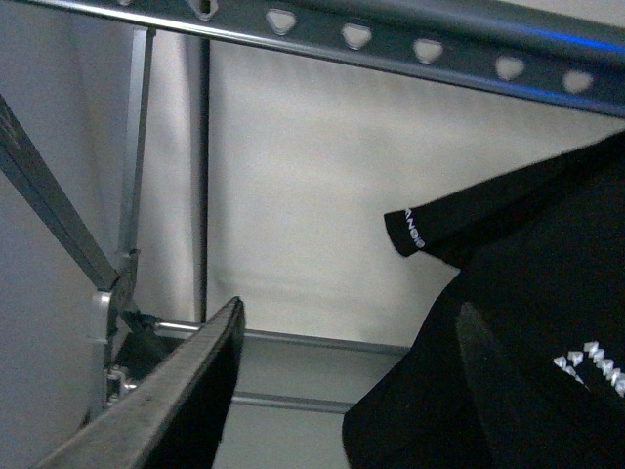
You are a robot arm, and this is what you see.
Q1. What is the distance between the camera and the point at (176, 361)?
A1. Approximately 7.4cm.

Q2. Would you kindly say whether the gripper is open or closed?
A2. The gripper is open.

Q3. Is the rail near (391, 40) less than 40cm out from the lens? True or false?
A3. True.

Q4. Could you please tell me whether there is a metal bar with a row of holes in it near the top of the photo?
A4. Yes, a metal bar with a row of holes runs along the top.

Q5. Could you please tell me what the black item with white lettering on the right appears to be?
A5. A black piece of clothing

